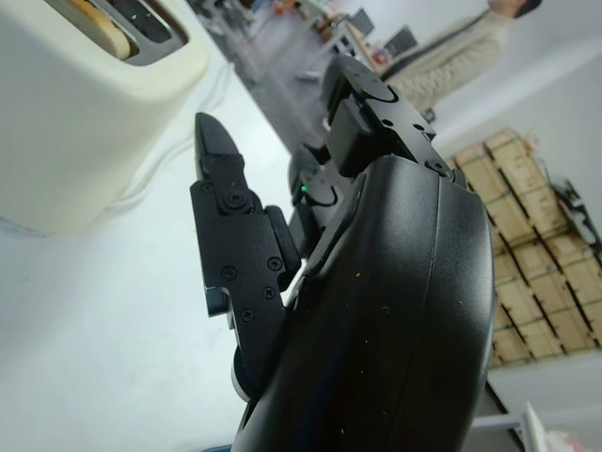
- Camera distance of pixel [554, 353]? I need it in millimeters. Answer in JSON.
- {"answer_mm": 2077}
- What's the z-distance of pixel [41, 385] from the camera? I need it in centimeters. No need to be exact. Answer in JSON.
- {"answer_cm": 17}
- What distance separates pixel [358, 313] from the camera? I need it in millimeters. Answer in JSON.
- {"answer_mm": 53}
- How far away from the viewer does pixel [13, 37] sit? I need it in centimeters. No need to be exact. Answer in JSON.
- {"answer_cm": 11}
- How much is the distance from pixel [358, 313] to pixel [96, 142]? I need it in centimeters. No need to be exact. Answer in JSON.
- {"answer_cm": 16}
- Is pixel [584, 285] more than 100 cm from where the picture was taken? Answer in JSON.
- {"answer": true}
